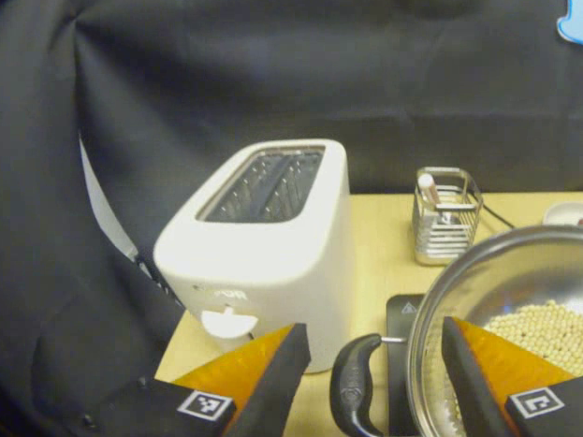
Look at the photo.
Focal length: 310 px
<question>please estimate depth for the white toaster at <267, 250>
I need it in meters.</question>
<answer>~0.193 m</answer>
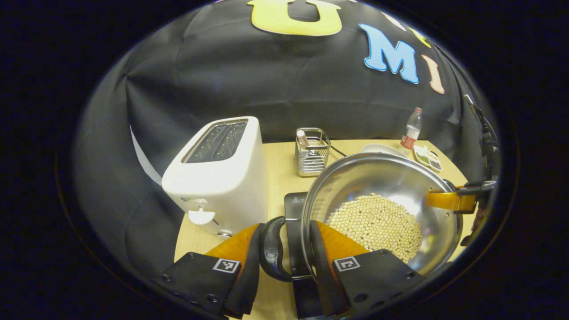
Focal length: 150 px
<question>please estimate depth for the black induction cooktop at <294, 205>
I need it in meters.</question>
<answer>~0.248 m</answer>
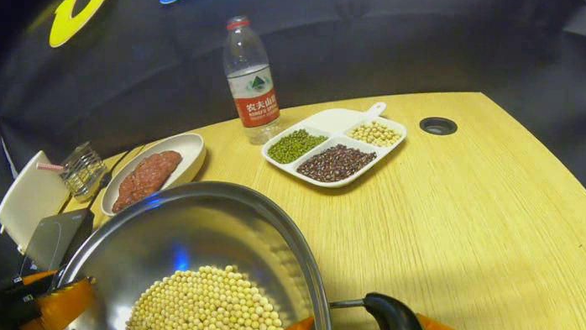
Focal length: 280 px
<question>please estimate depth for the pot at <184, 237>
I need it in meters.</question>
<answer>~0.231 m</answer>
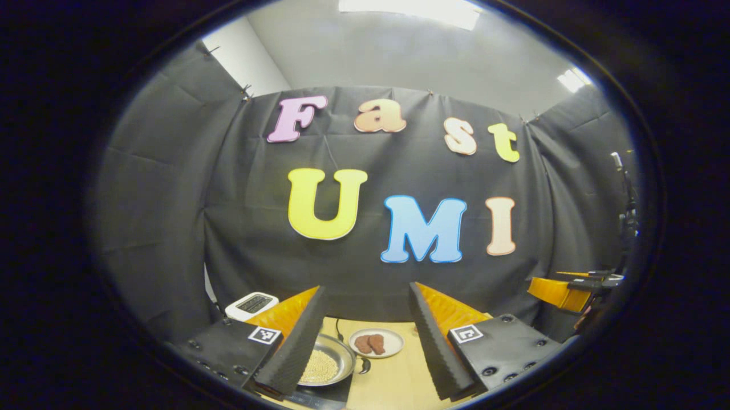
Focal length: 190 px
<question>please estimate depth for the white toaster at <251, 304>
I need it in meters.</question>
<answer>~0.488 m</answer>
